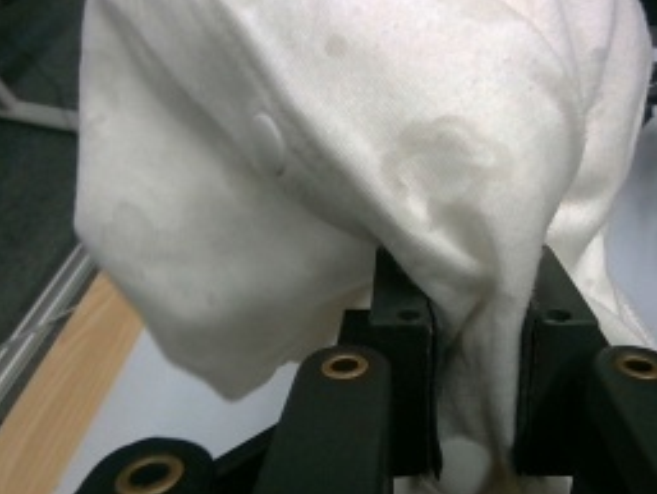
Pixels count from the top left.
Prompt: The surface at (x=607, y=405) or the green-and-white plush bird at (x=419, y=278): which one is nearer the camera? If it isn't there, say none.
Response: none

Prompt: What is the Euclidean distance between the surface at (x=550, y=344) and the surface at (x=19, y=423)? No need to be exact.
Response: approx. 57cm

Prompt: At what distance from the camera does the surface at (x=72, y=351) appear? No need to be exact.
Response: approx. 56cm

